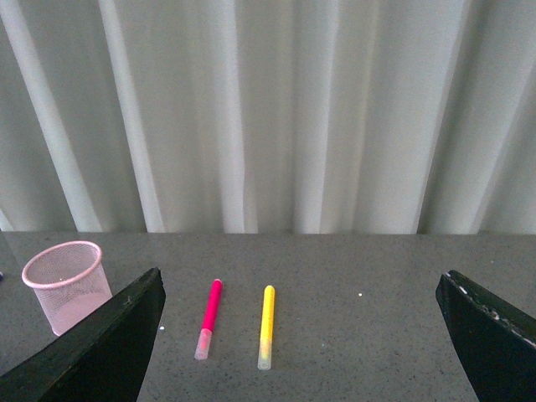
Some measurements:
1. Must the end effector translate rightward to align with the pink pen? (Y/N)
N
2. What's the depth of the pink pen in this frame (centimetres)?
The z-distance from the camera to the pink pen is 42.1 cm.
